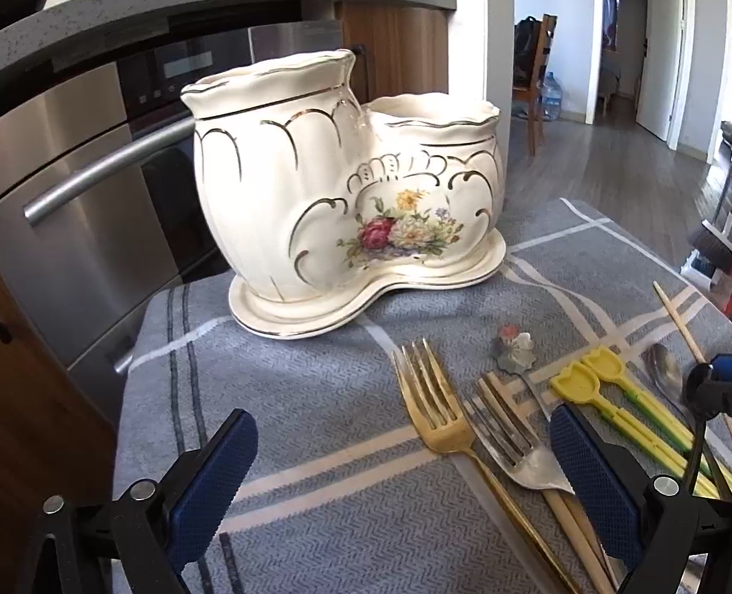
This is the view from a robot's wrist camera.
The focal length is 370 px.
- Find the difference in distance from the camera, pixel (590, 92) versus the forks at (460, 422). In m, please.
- 2.32 m
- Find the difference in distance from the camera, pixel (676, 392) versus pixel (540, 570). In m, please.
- 0.05 m
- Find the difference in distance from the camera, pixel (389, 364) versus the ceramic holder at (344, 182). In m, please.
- 0.04 m
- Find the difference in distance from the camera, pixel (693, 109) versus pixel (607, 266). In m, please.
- 1.71 m
